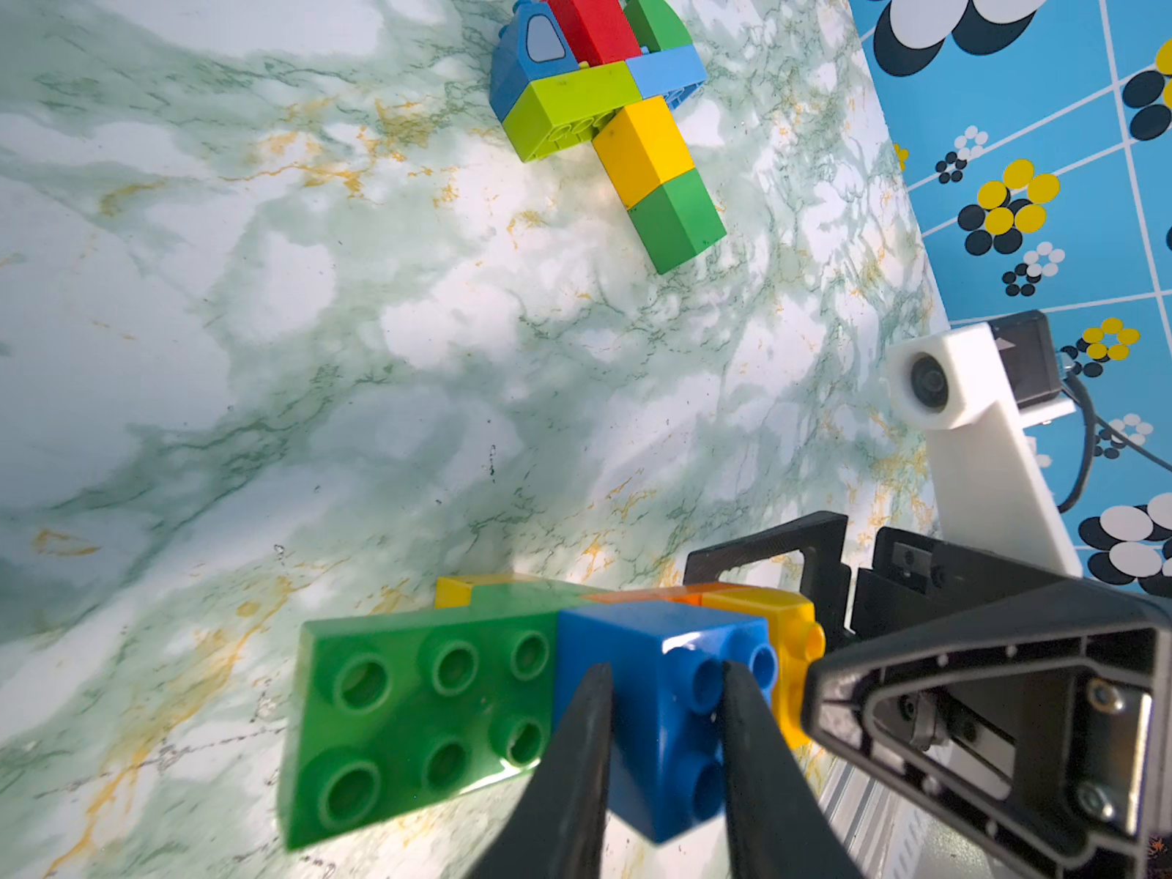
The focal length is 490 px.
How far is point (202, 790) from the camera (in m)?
0.143
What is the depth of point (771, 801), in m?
0.062
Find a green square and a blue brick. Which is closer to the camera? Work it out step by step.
Green square: at (679, 227), depth ≈ 26.0 cm
Blue brick: at (664, 645), depth ≈ 9.0 cm
Comparison: 9.0 < 26.0
Closer to the camera: blue brick
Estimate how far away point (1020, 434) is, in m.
0.154
